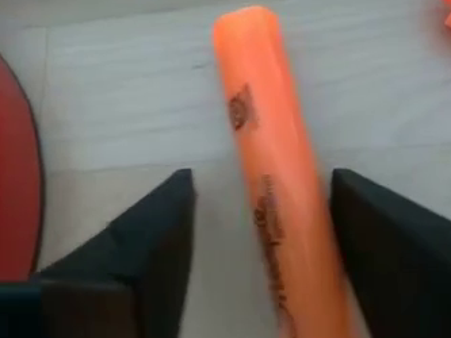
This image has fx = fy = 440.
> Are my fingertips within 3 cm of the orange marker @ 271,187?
Yes.
